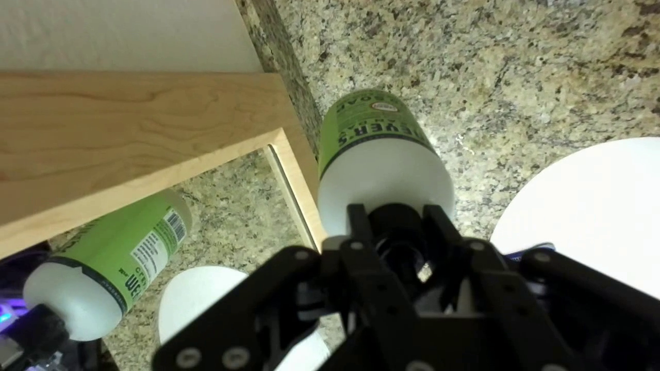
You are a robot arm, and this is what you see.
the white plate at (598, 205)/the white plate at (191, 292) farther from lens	The white plate at (191, 292).
